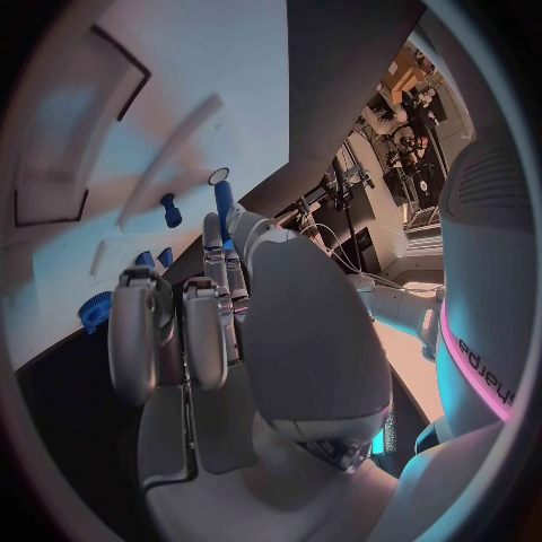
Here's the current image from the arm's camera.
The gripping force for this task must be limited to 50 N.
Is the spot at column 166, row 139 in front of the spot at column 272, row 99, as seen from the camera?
Yes

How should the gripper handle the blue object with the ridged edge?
It should grasp the object gently by its sides and avoid knocking the nearby pieces.

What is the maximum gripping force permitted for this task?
The maximum permitted gripping force is 50 N.

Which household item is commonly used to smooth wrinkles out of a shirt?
A clothes iron

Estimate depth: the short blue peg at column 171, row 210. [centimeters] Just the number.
10.1

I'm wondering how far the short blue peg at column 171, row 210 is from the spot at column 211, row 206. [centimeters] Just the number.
7.8

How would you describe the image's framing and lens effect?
Circular fisheye view with dark corners

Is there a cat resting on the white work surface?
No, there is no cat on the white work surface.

